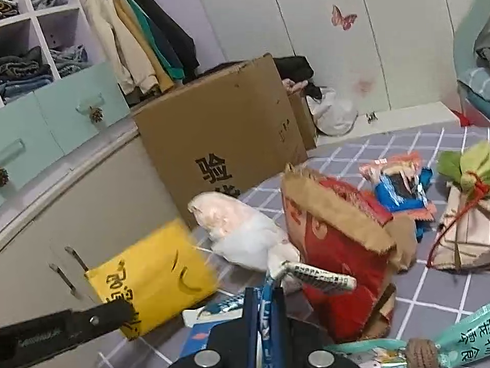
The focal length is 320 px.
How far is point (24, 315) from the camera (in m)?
0.557
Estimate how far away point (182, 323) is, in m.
0.241
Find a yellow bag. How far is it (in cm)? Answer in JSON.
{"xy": [160, 274], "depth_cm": 22.4}
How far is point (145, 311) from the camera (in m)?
0.217
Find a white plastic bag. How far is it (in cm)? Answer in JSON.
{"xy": [334, 114], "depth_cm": 126.6}
